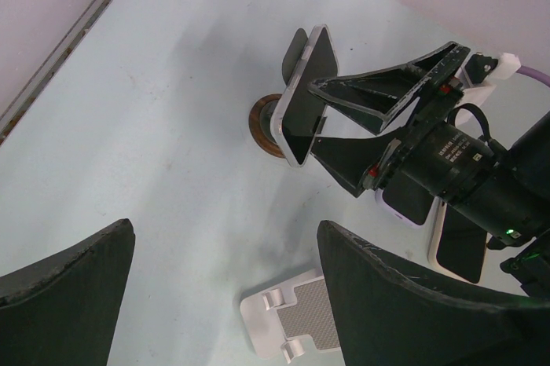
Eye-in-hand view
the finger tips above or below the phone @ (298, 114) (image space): Below.
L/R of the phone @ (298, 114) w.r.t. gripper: Right.
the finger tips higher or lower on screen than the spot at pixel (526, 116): Lower.
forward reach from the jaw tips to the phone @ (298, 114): 19.1 centimeters.
